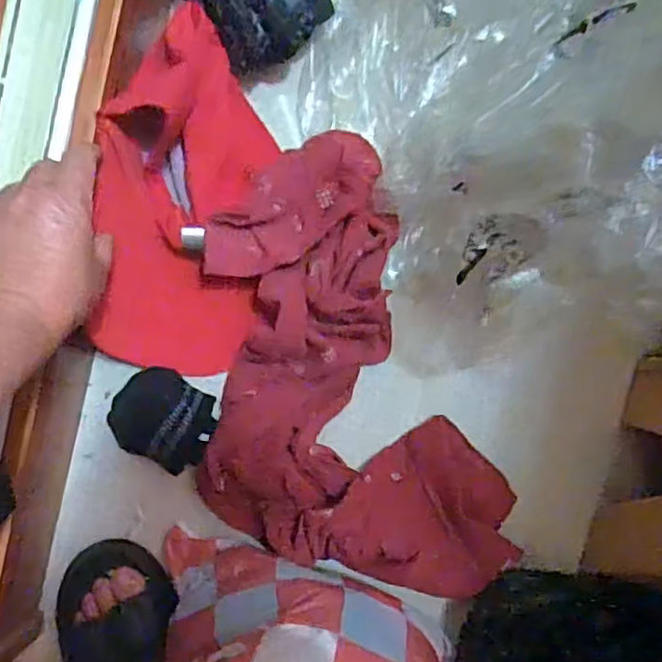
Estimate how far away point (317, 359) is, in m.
0.49
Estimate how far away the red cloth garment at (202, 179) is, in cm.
50.6
